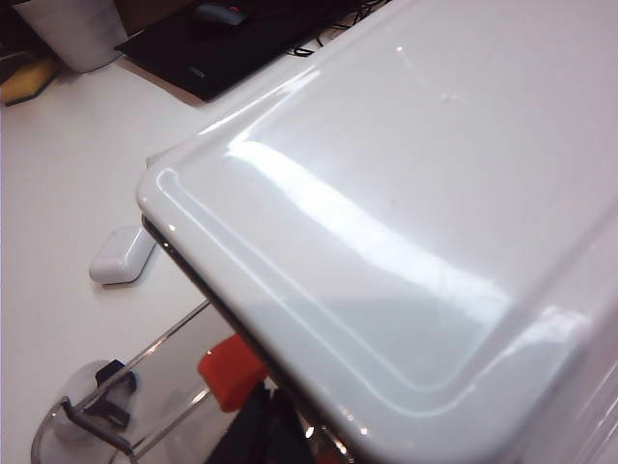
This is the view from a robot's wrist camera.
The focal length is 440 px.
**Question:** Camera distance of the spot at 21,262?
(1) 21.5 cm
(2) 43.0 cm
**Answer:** (2)

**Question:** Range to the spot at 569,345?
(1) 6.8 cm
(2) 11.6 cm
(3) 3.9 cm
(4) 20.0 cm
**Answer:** (1)

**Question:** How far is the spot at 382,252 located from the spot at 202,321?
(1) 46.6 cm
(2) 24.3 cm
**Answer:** (2)

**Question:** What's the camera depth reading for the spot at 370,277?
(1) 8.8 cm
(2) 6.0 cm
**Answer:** (1)

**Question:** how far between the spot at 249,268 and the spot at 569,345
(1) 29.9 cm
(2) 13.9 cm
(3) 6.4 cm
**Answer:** (3)

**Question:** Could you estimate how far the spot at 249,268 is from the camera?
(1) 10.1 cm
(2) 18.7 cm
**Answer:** (1)

